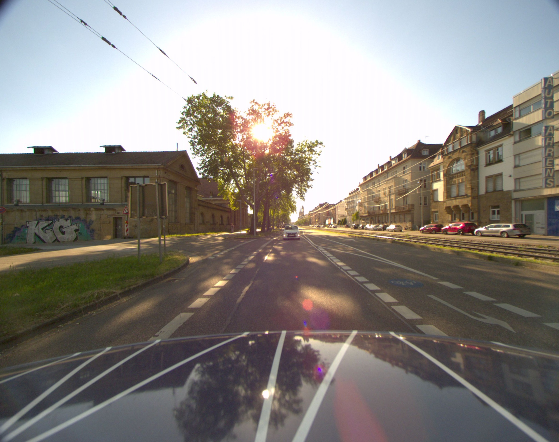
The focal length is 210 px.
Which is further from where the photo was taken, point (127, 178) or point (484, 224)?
point (484, 224)

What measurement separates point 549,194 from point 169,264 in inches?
1346

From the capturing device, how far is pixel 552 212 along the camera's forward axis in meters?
20.3

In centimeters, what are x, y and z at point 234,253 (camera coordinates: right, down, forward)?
(-245, 184, 1168)

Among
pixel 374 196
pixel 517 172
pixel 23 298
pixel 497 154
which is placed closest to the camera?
pixel 23 298

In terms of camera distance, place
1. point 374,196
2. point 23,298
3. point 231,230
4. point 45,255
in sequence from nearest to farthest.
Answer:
1. point 23,298
2. point 45,255
3. point 231,230
4. point 374,196

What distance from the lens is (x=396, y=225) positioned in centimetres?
4239

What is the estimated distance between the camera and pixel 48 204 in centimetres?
2446

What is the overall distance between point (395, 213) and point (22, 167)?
63321 millimetres

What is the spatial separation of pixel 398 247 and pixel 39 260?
17.0 m

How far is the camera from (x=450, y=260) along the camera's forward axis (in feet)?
26.1

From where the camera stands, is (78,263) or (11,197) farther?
(11,197)

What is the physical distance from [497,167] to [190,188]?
4120 centimetres

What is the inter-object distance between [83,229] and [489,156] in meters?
47.4

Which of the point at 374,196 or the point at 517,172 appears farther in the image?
the point at 374,196

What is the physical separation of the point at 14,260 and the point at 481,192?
4300cm

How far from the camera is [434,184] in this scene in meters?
37.3

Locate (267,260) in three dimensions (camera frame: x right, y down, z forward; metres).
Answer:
(-0.49, 1.78, 9.28)

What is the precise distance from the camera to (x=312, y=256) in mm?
10294

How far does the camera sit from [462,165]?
3048 cm

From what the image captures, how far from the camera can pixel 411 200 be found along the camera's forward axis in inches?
1743

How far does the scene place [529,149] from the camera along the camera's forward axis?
2229 cm

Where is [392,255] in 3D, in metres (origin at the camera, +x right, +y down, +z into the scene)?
(5.34, 1.62, 9.65)
